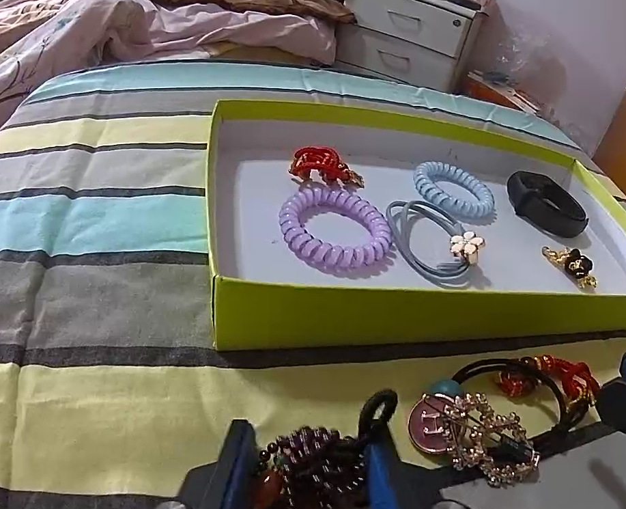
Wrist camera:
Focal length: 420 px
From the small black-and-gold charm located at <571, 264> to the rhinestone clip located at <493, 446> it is 13.7 cm.
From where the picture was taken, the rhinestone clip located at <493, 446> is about 12.5 cm away.
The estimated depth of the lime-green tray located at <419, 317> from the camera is 14.4 cm.
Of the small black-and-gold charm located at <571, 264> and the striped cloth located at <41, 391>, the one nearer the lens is the striped cloth.
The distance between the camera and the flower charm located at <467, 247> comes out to 18.7 cm.
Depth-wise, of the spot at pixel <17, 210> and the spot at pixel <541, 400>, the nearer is the spot at pixel <541, 400>.
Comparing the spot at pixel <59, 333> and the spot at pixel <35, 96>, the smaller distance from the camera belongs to the spot at pixel <59, 333>.
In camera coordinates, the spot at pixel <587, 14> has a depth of 115.3 cm.
